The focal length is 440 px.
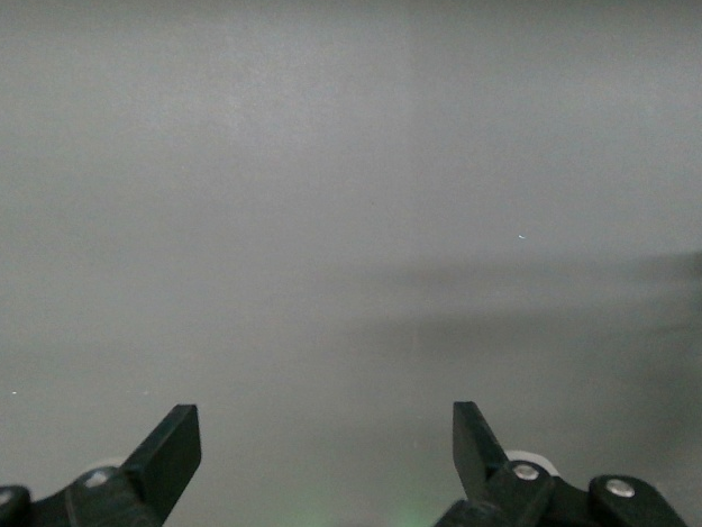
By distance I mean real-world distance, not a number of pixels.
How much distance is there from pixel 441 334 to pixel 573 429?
0.244 metres

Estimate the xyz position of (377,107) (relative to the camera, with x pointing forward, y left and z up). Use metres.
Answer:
(0.521, -0.032, 0.187)

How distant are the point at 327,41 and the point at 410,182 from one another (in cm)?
19.1

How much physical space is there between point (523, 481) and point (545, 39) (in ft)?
1.770

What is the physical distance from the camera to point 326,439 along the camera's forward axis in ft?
2.051

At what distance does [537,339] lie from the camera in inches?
23.03

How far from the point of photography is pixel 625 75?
20.02 inches

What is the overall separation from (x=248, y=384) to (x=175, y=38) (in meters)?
0.447

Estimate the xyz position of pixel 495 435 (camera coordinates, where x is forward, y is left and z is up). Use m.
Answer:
(0.618, -0.208, -0.247)

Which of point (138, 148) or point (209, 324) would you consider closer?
point (138, 148)

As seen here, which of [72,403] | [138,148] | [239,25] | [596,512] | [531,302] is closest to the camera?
[596,512]

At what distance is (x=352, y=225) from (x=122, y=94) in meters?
0.317

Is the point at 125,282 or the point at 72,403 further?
the point at 72,403

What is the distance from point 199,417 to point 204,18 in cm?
51.9

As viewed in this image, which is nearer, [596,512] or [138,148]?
[596,512]

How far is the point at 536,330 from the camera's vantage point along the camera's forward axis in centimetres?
58.2

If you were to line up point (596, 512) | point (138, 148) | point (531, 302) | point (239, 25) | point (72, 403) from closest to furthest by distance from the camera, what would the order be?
point (596, 512) → point (239, 25) → point (138, 148) → point (531, 302) → point (72, 403)

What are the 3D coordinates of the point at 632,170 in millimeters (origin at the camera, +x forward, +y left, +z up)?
(533, -350, 116)

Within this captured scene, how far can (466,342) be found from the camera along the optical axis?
0.587m

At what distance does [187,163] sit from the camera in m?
0.540

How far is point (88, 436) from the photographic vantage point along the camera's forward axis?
630mm

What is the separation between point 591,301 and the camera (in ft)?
1.875

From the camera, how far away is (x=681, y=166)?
0.531 meters
